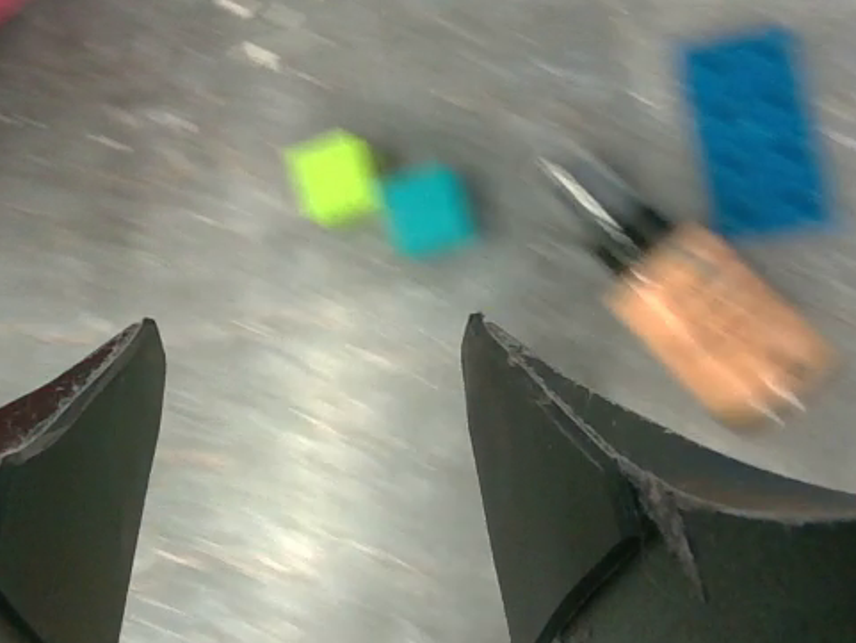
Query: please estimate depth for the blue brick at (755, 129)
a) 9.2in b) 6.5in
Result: a
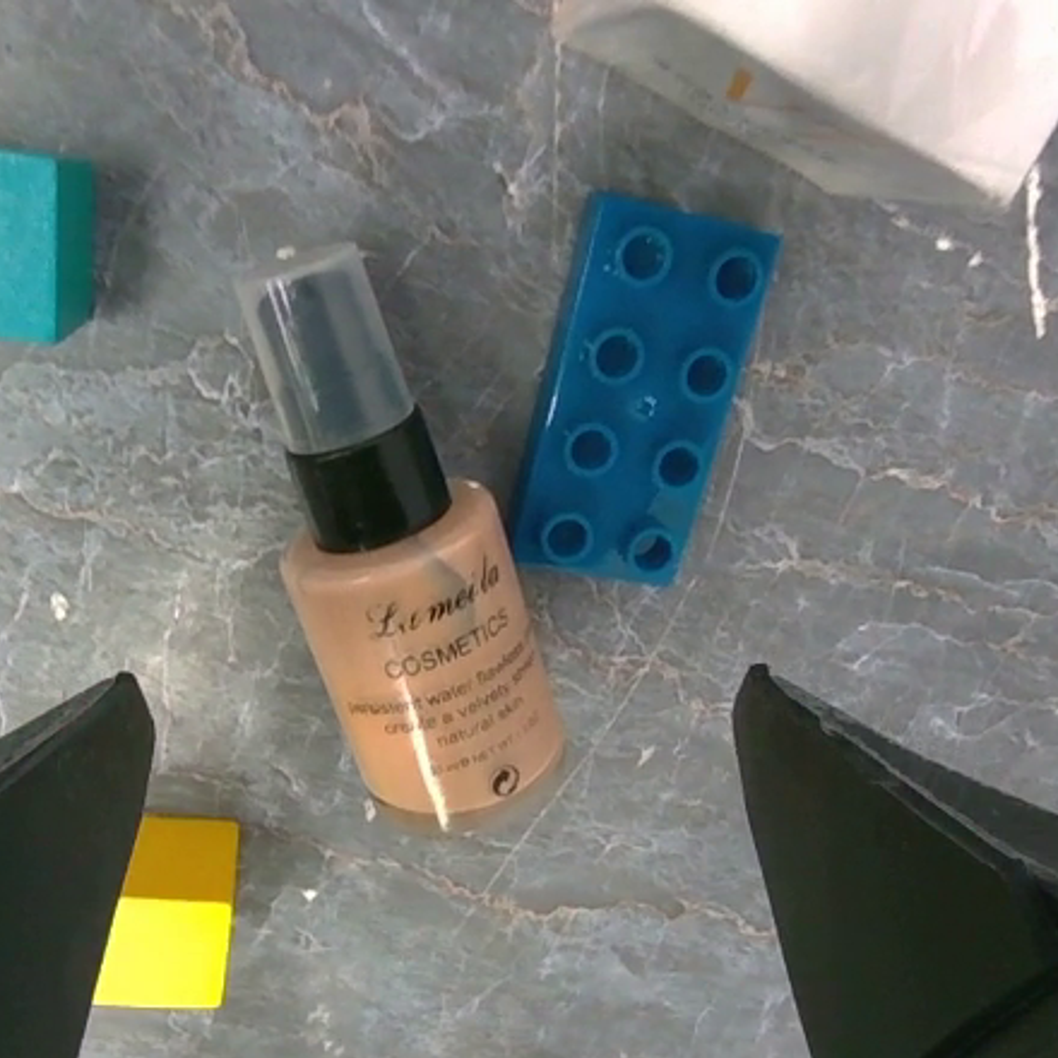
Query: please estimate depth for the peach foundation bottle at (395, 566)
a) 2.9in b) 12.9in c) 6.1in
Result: c
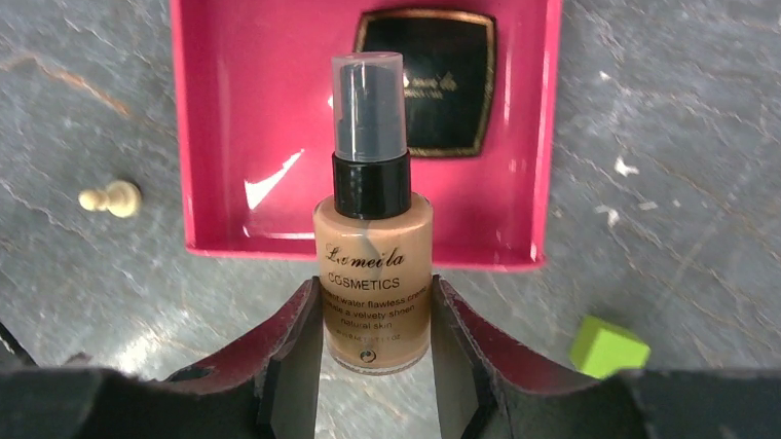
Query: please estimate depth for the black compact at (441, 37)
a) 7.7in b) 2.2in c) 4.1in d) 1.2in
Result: a
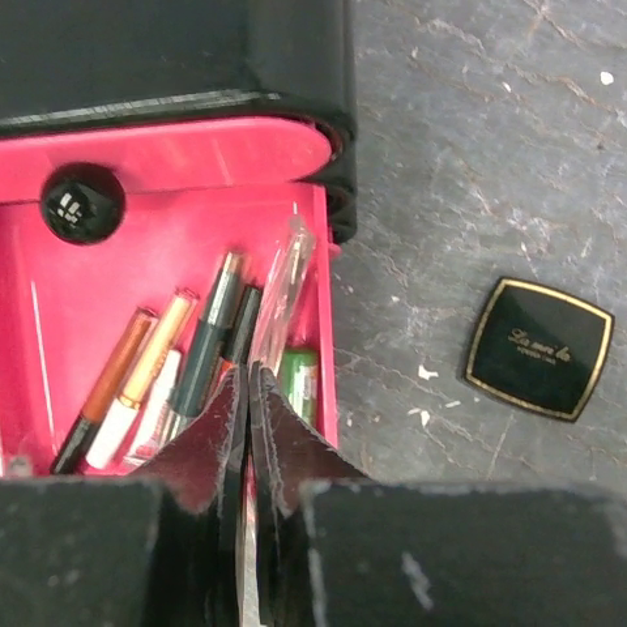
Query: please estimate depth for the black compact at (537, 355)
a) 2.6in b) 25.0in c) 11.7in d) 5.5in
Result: c
